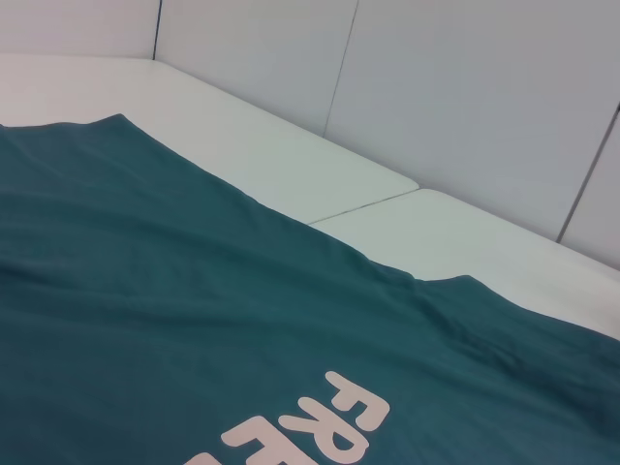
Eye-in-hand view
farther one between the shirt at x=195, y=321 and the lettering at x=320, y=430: the shirt
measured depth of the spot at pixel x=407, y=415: 0.372 m
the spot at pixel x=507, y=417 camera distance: 0.395 m
